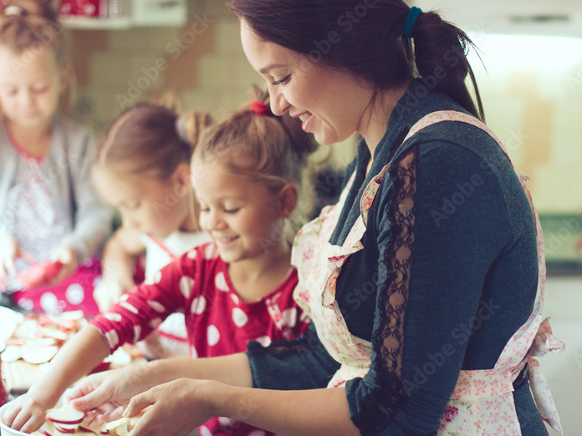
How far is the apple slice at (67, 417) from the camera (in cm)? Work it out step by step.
Endpoints: (47, 410), (78, 426)
Physical size ≈ 4.3 cm
Size in the image = √((78 − 47)² + (426 − 410)²) = 35 px
Focal length ≈ 780 px
Depth = focal length × physical size ÷ size in the image = 780 × 4.3 ÷ 35 = 95.8 cm
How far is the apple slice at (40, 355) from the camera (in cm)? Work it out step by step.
Endpoints: (21, 350), (57, 351)
Physical size ≈ 6.1 cm
Size in the image = √((57 − 21)² + (351 − 350)²) = 36 px
Depth = focal length × physical size ÷ size in the image = 780 × 6.1 ÷ 36 = 132.2 cm
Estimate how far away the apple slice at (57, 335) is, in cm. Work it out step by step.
Endpoints: (41, 329), (67, 339)
Physical size ≈ 5.1 cm
Size in the image = √((67 − 41)² + (339 − 329)²) = 28 px
Depth = focal length × physical size ÷ size in the image = 780 × 5.1 ÷ 28 = 142.1 cm
